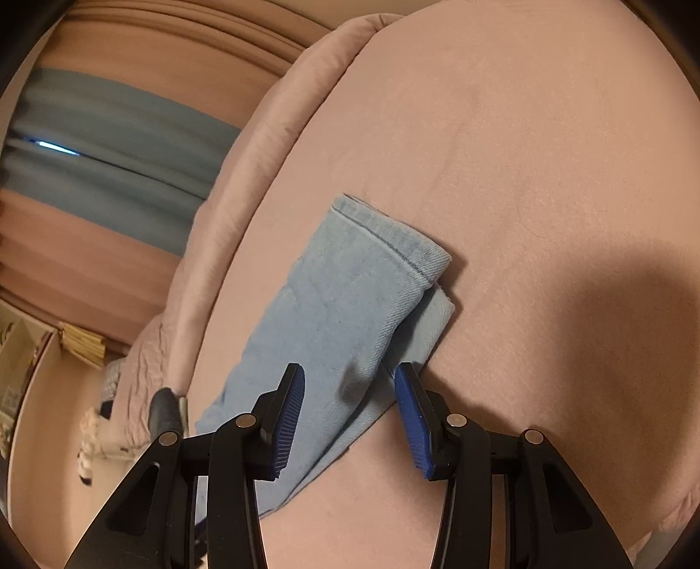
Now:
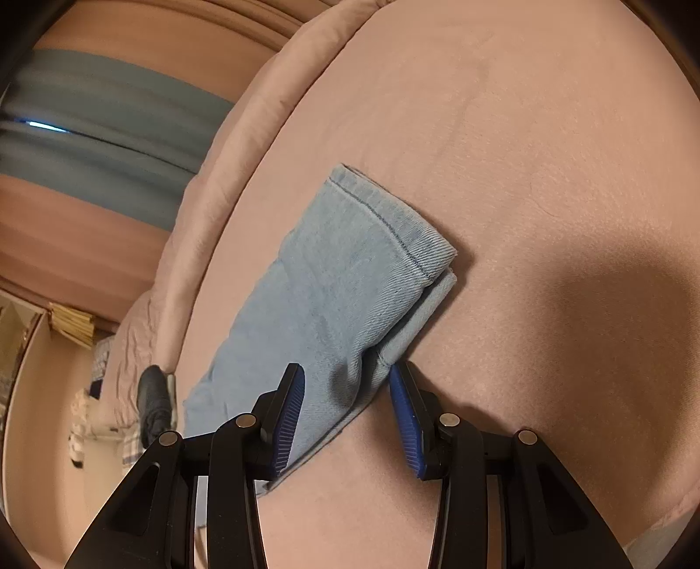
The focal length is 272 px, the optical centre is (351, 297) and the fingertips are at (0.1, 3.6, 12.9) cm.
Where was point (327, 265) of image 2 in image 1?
[330, 283]
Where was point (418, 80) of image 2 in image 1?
[415, 107]
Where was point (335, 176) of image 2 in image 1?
[337, 204]
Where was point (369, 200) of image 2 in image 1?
[368, 223]
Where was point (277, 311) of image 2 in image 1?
[286, 332]
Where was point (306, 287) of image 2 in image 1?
[312, 305]
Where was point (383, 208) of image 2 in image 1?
[381, 229]
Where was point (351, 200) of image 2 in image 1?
[352, 224]
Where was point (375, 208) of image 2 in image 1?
[374, 230]
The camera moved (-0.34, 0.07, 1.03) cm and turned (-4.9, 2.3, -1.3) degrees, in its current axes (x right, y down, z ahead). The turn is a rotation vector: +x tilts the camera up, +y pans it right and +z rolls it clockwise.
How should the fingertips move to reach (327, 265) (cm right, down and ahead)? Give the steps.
Match in image 1: (330, 283)
Lens distortion: small
Without the rotation = (330, 283) rotated by (4.9, -2.3, 1.3) degrees = (319, 259)
Disparity in x = 319 - 327 = -8 px, too small to triangulate
Estimated depth ≈ 17.1 cm
Right of the camera = (x - centre x) × depth / focal length = (327 - 351) × 17.1 / 272 = -1.5 cm
Down from the camera = (y - centre y) × depth / focal length = (265 - 297) × 17.1 / 272 = -2.0 cm
From the fingertips = (right, down, depth) - fingertips = (-1.5, -2.0, 17.1) - (0.1, 3.6, 12.9) = (-1.6, -5.6, 4.2) cm
Would the fingertips close on that exact spot? no
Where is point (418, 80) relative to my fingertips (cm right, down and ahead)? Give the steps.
Match in image 1: (415, 107)
Lens distortion: too large to triangulate
Estimated depth ≈ 15.6 cm
Right of the camera ≈ 5.3 cm
Down from the camera ≈ -16.9 cm
From the fingertips = (right, down, depth) - fingertips = (5.3, -16.9, 15.6) - (0.1, 3.6, 12.9) = (5.2, -20.5, 2.7) cm
Would the fingertips close on that exact spot? no
